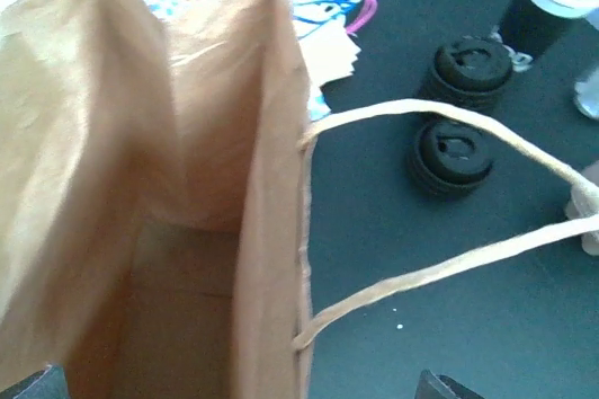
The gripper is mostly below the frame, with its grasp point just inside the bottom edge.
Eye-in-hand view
The lateral move that lines the hand up with the bag at [42, 241] is 9.3 cm to the left.
Only counting the approach direction, the bag at [42, 241] is forward of the fingertip plane by 11.0 cm.
